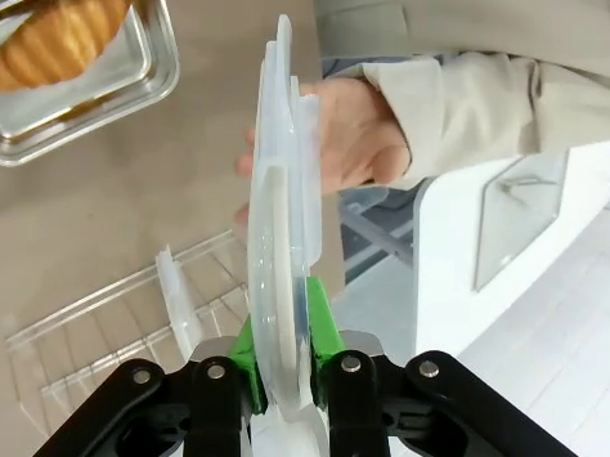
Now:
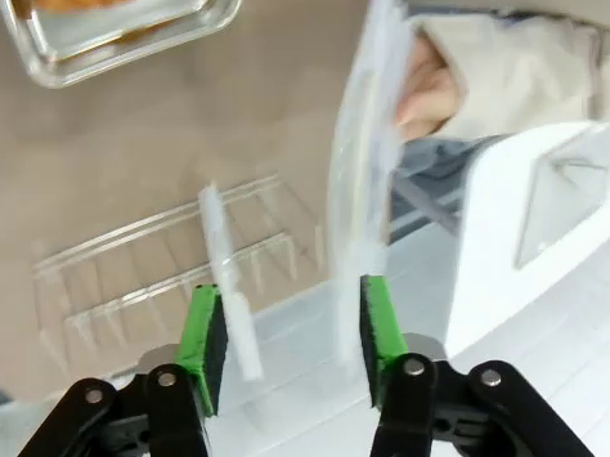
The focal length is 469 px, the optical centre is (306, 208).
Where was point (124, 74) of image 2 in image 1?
[75, 147]
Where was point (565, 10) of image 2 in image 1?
[496, 48]
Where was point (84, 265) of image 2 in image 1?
[53, 336]
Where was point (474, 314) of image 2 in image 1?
[440, 340]
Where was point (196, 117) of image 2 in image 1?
[147, 184]
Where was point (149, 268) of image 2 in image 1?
[117, 332]
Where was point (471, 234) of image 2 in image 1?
[428, 265]
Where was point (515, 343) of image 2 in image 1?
[487, 361]
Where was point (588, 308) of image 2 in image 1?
[556, 317]
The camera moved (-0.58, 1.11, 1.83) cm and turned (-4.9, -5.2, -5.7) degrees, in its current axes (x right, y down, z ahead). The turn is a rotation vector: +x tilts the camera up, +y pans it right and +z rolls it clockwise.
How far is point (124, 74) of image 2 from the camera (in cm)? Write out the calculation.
Same point in image 1: (75, 147)
Lens distortion: too large to triangulate
Depth: about 39.9 cm
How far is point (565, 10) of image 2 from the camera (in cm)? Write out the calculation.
Same point in image 1: (496, 48)
Lens distortion: too large to triangulate
Depth: about 40.5 cm
